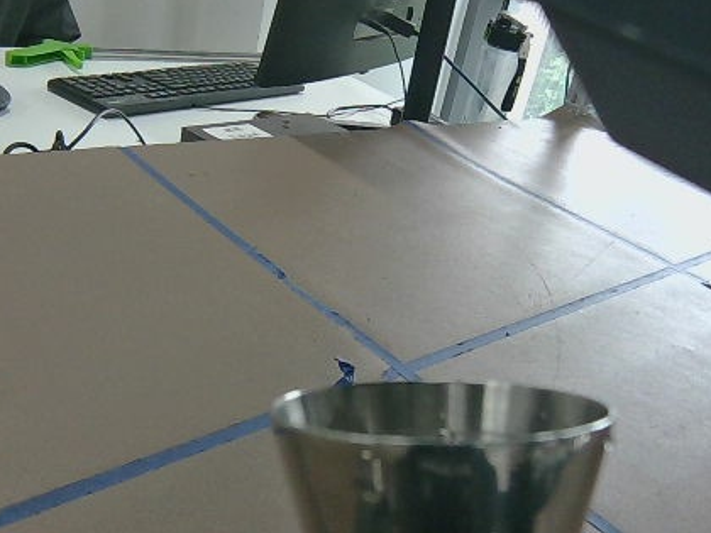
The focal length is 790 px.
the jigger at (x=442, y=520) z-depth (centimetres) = 18.0
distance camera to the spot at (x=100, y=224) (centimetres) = 61.4
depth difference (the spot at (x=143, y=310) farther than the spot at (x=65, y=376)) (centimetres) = 7.6
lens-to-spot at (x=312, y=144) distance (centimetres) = 89.1
